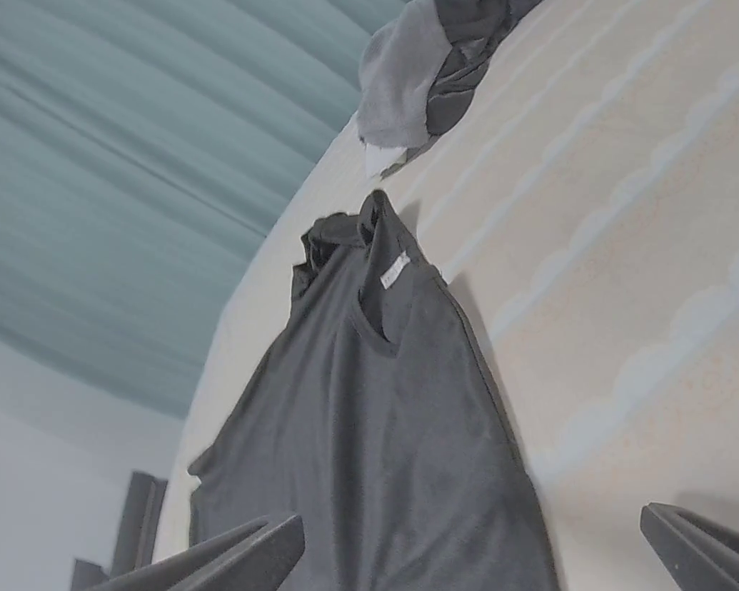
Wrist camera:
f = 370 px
- depth separation the surface at (x=634, y=360) to the surface at (x=378, y=380): 14 centimetres.
- the surface at (x=352, y=143) distance from viewpoint: 87 centimetres.
- closer: the surface at (x=511, y=51) or the surface at (x=473, y=353): The surface at (x=473, y=353).
- closer one (the surface at (x=302, y=414), the surface at (x=565, y=374)): The surface at (x=565, y=374).
- the surface at (x=511, y=51) ↔ the surface at (x=634, y=360) distance: 40 centimetres.
- the surface at (x=302, y=414) to the surface at (x=378, y=380) straight line: 12 centimetres.
